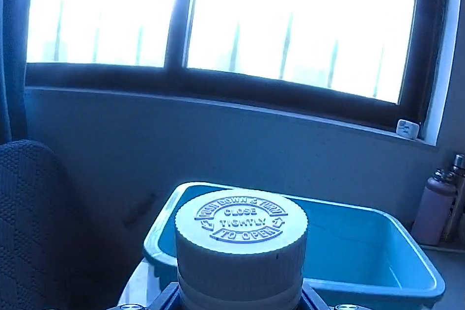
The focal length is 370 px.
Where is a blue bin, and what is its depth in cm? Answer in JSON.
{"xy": [371, 256], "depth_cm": 54.4}
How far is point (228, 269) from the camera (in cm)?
9.9
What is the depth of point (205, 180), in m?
0.950
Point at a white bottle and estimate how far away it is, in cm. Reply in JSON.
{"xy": [241, 286], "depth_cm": 10.1}
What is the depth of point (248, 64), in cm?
98.8
